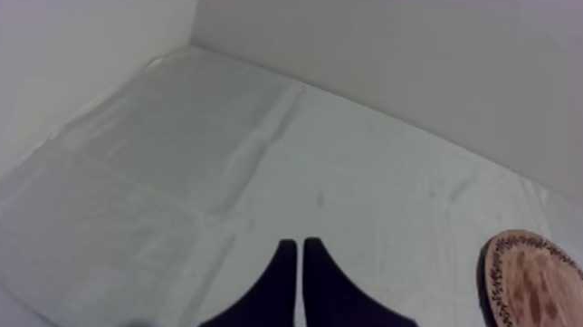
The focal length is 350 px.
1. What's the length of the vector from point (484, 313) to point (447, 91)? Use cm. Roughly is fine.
38 cm.
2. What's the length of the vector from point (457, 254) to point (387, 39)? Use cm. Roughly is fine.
36 cm.
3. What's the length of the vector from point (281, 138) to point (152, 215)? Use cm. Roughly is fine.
21 cm.
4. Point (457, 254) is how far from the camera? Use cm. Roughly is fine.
38 cm.
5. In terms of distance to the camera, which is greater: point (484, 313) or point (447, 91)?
Point (447, 91).
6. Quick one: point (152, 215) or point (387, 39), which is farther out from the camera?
Point (387, 39).
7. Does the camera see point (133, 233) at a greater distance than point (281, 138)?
No.
